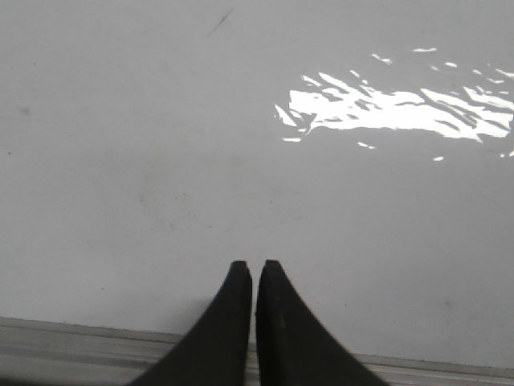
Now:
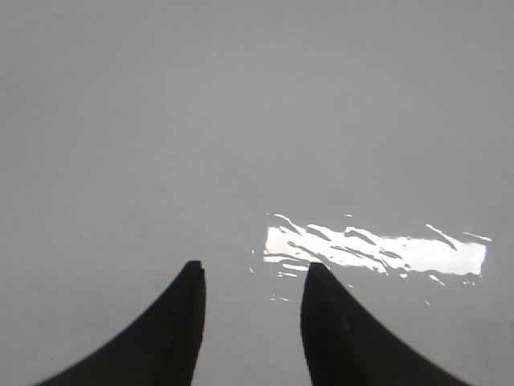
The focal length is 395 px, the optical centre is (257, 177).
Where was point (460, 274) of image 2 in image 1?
out of view
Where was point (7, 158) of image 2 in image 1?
out of view
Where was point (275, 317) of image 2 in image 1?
[332, 17]
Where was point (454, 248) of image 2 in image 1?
out of view
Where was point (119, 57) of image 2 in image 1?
out of view
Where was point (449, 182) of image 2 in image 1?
out of view
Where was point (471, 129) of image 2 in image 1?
out of view
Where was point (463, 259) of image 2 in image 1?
out of view
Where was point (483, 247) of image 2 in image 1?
out of view
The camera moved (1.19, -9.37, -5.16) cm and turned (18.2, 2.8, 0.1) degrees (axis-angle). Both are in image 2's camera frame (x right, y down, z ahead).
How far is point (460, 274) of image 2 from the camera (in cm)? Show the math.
Same point in image 1: out of view, so can't triangulate
Estimated depth ≈ 24.7 cm
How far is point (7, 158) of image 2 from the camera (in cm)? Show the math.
Same point in image 1: out of view, so can't triangulate
Estimated depth ≈ 27.2 cm
